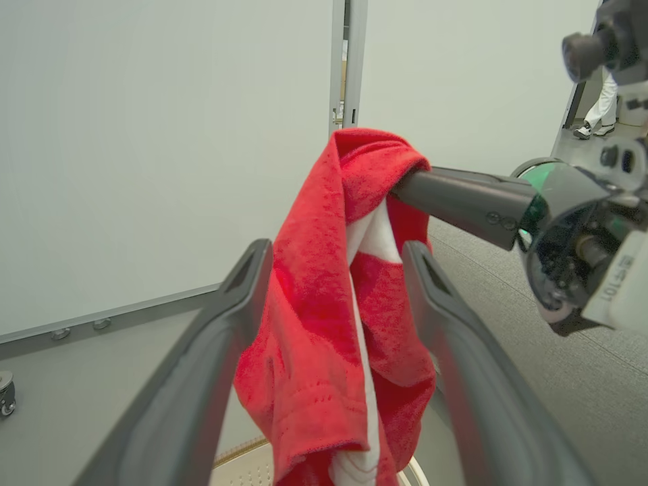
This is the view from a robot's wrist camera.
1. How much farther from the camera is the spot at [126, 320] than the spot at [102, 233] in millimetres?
165
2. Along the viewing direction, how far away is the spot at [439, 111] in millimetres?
935
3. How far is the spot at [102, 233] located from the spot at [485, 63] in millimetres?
1089
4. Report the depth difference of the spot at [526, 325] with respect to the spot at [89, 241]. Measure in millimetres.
-228
